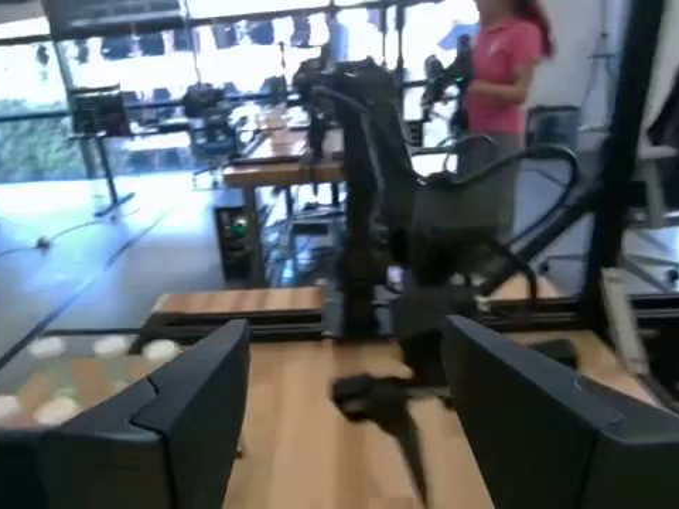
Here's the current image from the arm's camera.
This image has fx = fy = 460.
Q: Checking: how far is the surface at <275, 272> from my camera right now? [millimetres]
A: approximately 2738 millimetres
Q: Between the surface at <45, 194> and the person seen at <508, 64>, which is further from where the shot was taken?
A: the surface at <45, 194>
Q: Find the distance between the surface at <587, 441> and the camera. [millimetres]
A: approximately 61 millimetres
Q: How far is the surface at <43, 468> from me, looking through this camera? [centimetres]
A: approximately 3.5 centimetres
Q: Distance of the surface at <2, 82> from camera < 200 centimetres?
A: no
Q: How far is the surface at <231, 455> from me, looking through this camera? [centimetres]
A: approximately 8.8 centimetres
